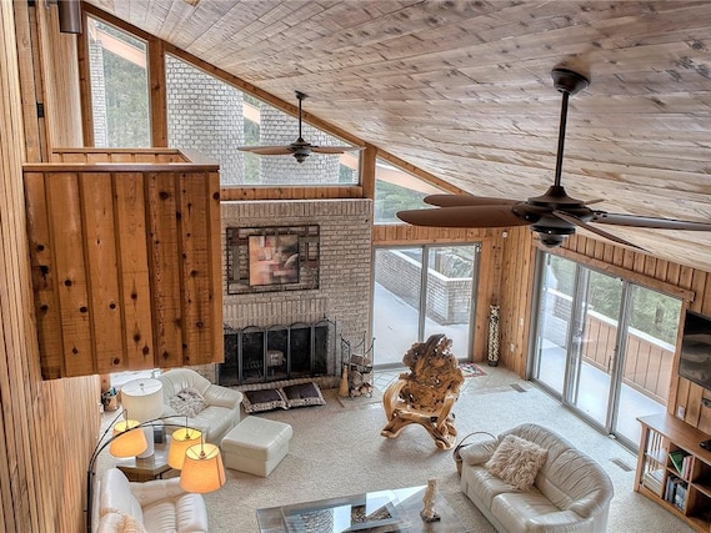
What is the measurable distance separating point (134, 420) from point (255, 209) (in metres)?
3.49

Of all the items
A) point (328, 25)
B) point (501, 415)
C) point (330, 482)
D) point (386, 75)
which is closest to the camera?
point (328, 25)

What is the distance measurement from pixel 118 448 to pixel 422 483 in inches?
134

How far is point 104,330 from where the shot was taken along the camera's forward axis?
10.2 feet

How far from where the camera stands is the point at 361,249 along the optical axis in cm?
922

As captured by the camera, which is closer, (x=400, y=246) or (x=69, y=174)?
(x=69, y=174)

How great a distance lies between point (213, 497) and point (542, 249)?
5.52m

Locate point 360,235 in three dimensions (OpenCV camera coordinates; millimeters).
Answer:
(69, -435, 9182)

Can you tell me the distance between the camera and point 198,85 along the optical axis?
8379mm

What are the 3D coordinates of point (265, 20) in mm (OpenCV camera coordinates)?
(-552, -1510, 4034)

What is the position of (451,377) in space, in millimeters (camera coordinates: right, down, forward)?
(1106, 1279, 7603)

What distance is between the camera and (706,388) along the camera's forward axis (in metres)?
6.66

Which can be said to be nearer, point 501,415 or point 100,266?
point 100,266

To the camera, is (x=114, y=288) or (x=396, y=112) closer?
(x=114, y=288)

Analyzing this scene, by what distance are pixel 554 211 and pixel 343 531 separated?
3881mm

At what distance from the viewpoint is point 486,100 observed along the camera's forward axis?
386 centimetres

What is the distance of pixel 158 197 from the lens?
3.08 m

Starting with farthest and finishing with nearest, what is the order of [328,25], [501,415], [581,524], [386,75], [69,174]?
[501,415]
[581,524]
[386,75]
[328,25]
[69,174]

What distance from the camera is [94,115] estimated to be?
7967 mm

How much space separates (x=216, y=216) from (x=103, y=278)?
603 mm

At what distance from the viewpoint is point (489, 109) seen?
159 inches

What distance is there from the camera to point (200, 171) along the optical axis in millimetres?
3128

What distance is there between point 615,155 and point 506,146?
3.71 ft
